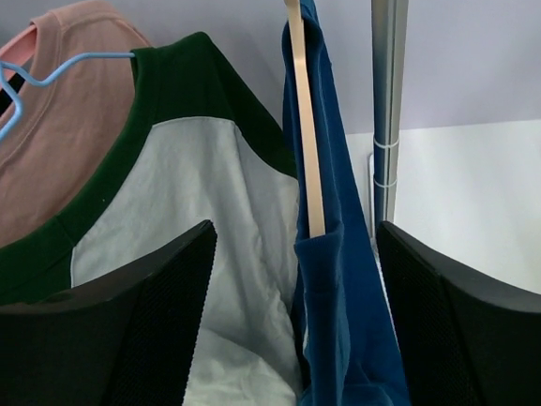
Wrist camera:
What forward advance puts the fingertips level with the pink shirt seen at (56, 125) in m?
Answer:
0.150 meters
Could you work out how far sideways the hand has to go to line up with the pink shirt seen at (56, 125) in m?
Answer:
0.204 meters left
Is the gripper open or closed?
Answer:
The gripper is open.
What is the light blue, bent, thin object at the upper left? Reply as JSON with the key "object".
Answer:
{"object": "clothes hanger"}
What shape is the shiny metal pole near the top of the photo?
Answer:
long, straight cylinder
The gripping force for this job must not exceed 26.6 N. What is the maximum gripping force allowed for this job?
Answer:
26.6 N
